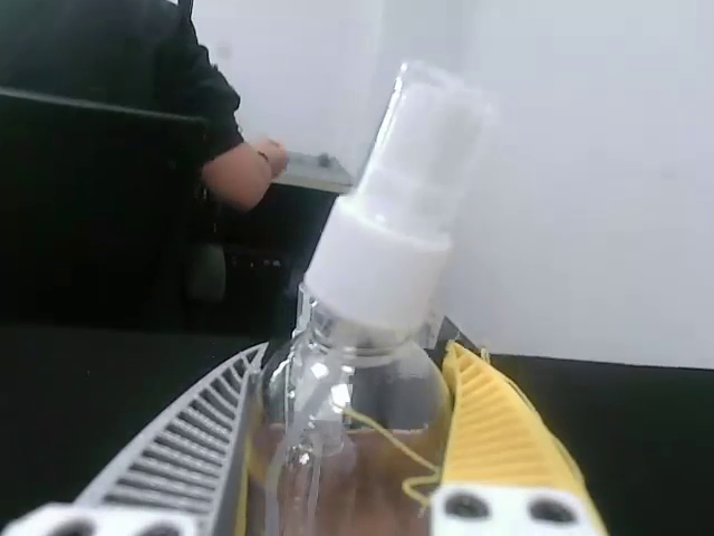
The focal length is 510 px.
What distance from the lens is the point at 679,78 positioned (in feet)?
2.619

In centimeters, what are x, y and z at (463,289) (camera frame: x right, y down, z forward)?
(31.3, 7.6, 132.1)

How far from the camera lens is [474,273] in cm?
128.4

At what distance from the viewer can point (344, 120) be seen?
72.91 inches

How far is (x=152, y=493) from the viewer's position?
0.262ft

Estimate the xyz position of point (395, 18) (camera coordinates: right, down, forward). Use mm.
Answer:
(173, -804, 1695)

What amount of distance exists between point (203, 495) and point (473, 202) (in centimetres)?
129.3

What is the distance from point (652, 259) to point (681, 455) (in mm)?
454

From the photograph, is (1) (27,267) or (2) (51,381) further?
(1) (27,267)

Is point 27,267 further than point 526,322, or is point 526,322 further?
point 526,322

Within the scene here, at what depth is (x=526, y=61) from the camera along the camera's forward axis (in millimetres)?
1149

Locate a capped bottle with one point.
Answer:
[380, 246]

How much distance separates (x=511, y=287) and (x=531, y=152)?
0.982ft

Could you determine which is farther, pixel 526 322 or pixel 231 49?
pixel 231 49

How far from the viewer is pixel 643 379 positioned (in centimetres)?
58.4

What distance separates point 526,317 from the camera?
1083 millimetres

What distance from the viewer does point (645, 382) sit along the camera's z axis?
57.5cm

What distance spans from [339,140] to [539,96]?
2.913 feet
